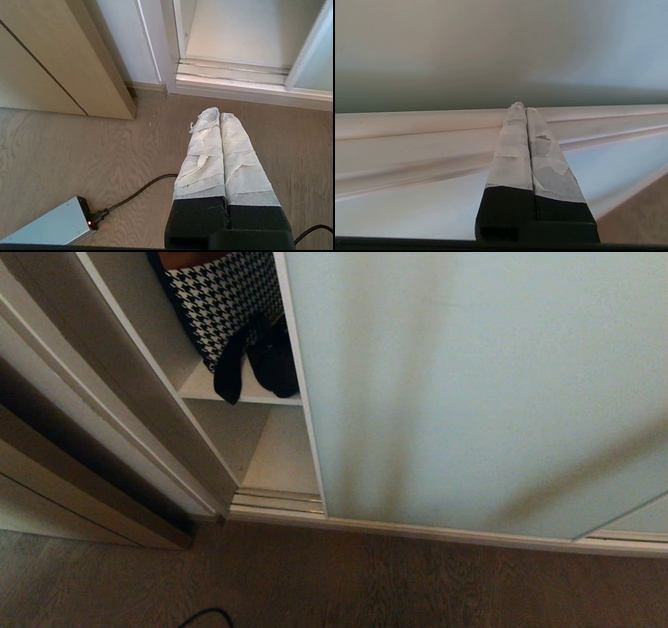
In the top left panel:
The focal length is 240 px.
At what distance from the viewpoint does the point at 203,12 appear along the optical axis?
2.916 feet

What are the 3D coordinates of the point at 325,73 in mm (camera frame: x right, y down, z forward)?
(440, -144, 620)

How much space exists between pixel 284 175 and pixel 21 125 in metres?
0.855

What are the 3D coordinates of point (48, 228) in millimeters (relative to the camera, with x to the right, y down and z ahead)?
(-303, 266, 654)

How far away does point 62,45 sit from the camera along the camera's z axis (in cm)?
50.1

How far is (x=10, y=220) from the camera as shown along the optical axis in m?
0.727

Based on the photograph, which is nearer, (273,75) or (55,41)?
(55,41)

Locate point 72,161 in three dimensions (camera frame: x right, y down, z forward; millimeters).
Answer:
(-287, 112, 779)

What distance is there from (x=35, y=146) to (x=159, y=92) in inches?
16.87

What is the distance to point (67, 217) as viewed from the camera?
0.658 m

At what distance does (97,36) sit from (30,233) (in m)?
0.524

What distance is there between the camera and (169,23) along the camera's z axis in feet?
2.040

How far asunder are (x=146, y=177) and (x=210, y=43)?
0.495 metres

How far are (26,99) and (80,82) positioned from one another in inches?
10.27

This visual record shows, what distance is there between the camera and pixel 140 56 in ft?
2.195

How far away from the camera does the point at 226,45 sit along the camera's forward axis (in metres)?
0.816

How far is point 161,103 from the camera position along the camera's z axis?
32.63 inches

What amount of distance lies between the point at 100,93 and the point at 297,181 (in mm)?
608

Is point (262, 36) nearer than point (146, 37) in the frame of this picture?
No

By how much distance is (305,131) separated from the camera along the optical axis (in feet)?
2.372

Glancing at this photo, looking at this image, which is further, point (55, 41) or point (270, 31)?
point (270, 31)
